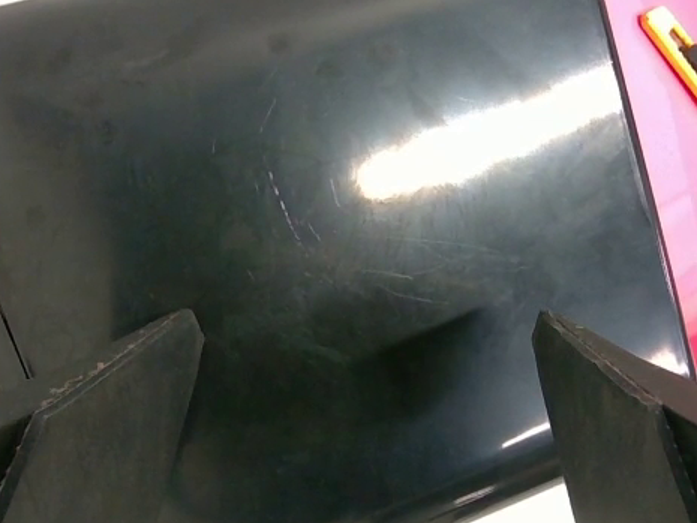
Checking: how far is the spot at column 192, row 203 from the spot at column 463, row 243 in inches?
Answer: The spot at column 192, row 203 and the spot at column 463, row 243 sit about 2.9in from each other.
From the camera, how far is the spot at column 125, row 430 in inches?
Answer: From the lens, the spot at column 125, row 430 is about 4.4in away.
distance camera the spot at column 463, row 243
I need it in inches.
Answer: From the viewpoint of this photo, the spot at column 463, row 243 is 6.4in away.
Depth of the spot at column 215, row 188 from the viewer in inches?
Answer: The spot at column 215, row 188 has a depth from the camera of 6.1in.
How far away does the spot at column 520, row 26 sit from the point where this was shot in inches?
Answer: From the lens, the spot at column 520, row 26 is about 6.3in away.
Report the depth value at the spot at column 192, row 203. I need it in inches.
Answer: Along the camera's viewing axis, the spot at column 192, row 203 is 6.0in out.
how far away is the spot at column 38, row 227 from the camera in this shot
I need it in inches.
Answer: The photo places the spot at column 38, row 227 at a depth of 5.9in.
For this image, determine the depth of the spot at column 281, row 310. I need it in inches.
Answer: The estimated depth of the spot at column 281, row 310 from the camera is 6.3in.
